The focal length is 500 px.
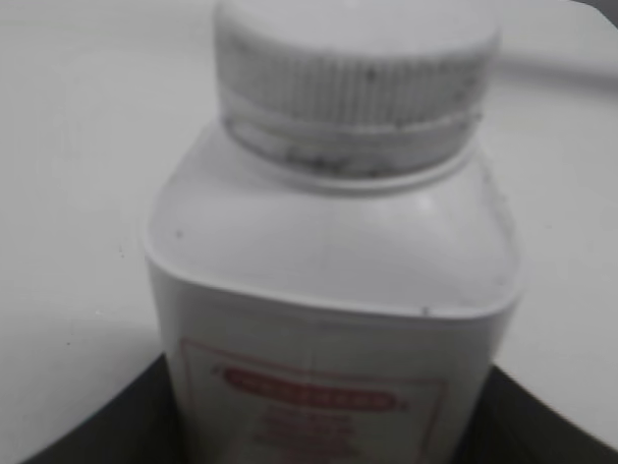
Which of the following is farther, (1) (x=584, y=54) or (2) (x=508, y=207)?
(1) (x=584, y=54)

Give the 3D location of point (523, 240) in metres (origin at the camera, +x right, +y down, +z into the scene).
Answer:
(0.088, 0.003, 0.207)

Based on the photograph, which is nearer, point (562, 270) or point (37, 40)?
point (562, 270)

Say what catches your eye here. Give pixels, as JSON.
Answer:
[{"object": "cap", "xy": [353, 79]}, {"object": "bottle", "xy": [332, 296]}]

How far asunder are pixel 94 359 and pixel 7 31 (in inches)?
11.32

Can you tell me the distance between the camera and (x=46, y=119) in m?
0.253

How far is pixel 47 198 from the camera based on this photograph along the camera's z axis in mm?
206

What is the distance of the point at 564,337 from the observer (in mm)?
170

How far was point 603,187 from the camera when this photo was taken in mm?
242

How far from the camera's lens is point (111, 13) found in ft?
1.220

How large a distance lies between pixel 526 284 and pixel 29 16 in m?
0.370

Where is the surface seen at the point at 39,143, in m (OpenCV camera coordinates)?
(-0.127, -0.041, 0.236)

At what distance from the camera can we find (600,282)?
191mm

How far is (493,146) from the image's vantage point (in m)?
0.266

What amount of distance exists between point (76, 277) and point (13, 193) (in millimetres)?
60

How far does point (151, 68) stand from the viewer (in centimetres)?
30.7

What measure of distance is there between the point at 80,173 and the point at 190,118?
67 millimetres

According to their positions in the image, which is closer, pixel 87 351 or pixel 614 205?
pixel 87 351
